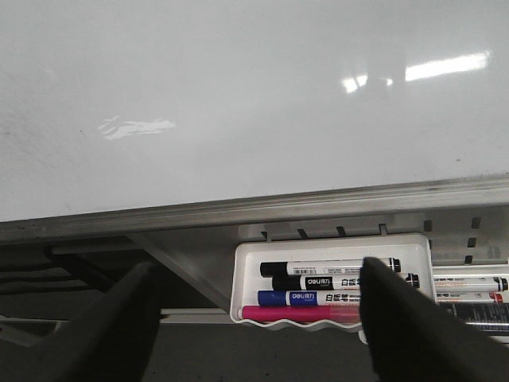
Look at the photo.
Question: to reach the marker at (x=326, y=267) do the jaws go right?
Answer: yes

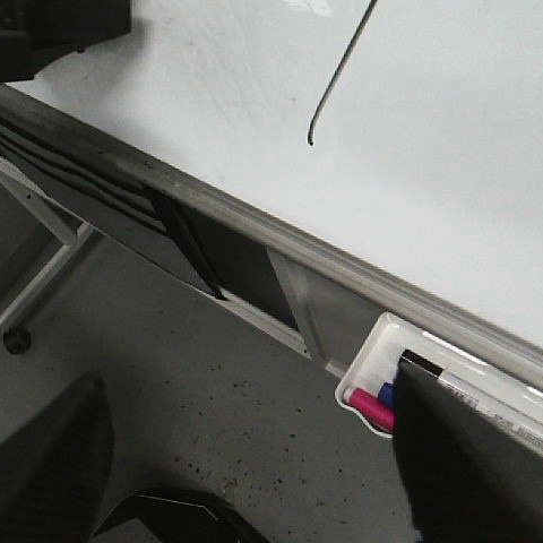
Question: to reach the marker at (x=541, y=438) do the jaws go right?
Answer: yes

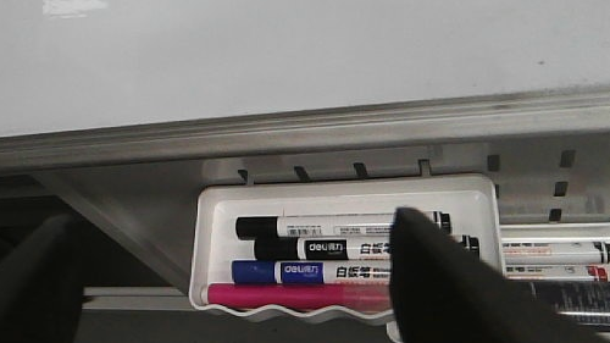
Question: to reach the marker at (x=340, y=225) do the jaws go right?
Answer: yes

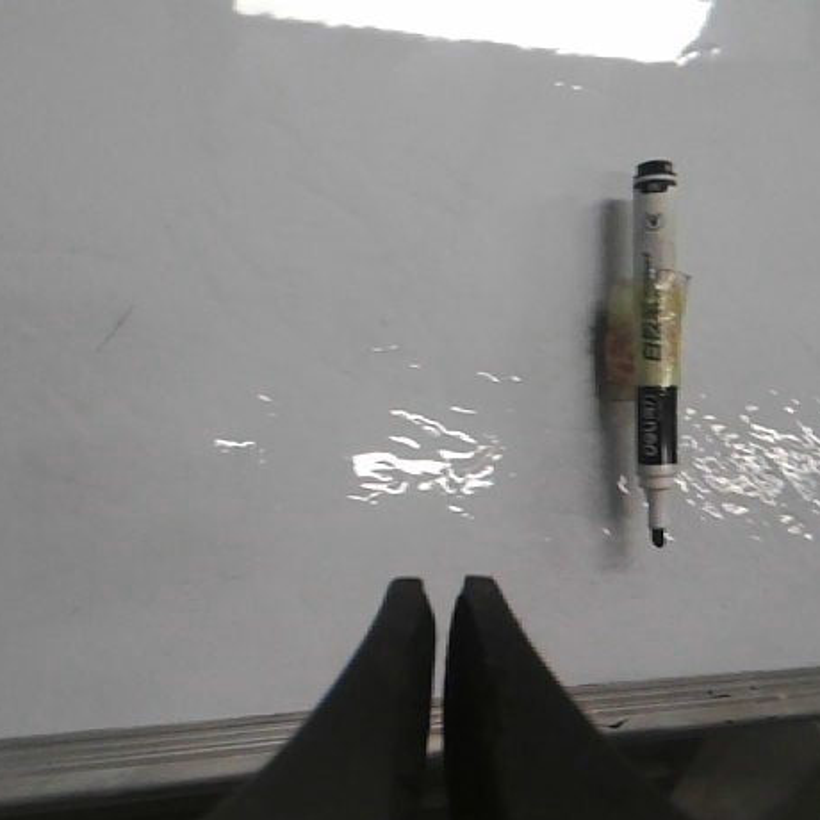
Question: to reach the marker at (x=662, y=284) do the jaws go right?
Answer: yes

